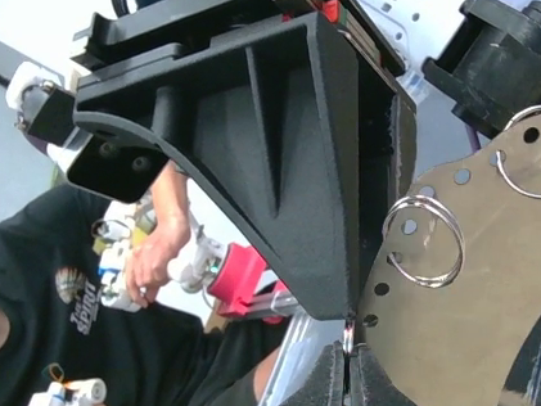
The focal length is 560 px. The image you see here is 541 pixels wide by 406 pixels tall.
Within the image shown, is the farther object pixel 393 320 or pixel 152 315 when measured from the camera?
pixel 152 315

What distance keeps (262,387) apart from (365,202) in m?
0.770

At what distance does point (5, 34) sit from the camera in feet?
7.712

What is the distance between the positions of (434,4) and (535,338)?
0.812 ft

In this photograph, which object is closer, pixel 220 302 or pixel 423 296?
pixel 423 296

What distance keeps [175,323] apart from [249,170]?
3.519 ft

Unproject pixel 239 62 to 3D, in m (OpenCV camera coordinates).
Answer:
(-0.008, -0.041, 0.170)

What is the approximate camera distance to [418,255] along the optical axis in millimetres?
157

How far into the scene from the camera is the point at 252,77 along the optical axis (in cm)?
16.3

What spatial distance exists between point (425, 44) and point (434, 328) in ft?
0.911

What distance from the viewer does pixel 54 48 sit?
2.404 metres

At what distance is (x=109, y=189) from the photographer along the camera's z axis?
265 mm

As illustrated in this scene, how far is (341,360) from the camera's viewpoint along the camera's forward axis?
0.366 ft

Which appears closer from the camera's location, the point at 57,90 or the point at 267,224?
the point at 267,224

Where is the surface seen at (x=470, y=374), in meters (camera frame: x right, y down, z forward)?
(0.058, 0.050, 0.153)

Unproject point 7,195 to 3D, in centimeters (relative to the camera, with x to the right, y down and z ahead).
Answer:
(-105.7, -2.5, 245.0)

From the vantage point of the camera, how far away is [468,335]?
0.154 meters

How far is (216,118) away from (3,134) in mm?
2571

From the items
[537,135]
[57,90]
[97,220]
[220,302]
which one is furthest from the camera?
[97,220]

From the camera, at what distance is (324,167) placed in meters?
0.153

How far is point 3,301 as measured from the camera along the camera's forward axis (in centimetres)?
103.8

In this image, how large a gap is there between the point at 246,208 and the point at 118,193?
0.120m

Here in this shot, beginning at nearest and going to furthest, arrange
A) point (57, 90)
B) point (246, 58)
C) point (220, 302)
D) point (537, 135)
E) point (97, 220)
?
1. point (537, 135)
2. point (246, 58)
3. point (57, 90)
4. point (220, 302)
5. point (97, 220)
